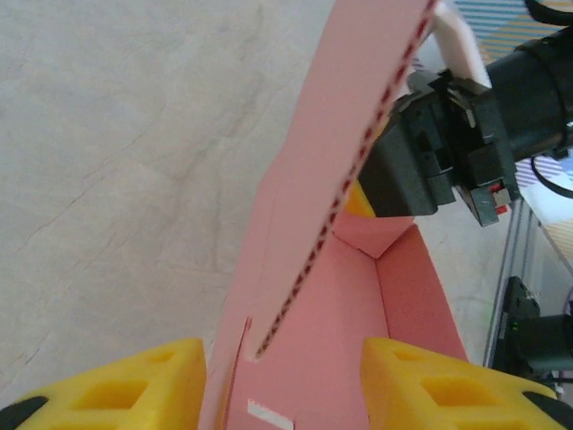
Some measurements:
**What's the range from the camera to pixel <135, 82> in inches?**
10.4 inches

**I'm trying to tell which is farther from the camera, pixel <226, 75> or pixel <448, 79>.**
Pixel <226, 75>

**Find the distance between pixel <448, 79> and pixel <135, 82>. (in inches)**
8.3 inches

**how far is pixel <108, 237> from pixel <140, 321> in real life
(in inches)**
2.1 inches

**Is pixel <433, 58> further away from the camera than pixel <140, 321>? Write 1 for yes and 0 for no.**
1

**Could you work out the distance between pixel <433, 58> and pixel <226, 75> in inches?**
14.4 inches

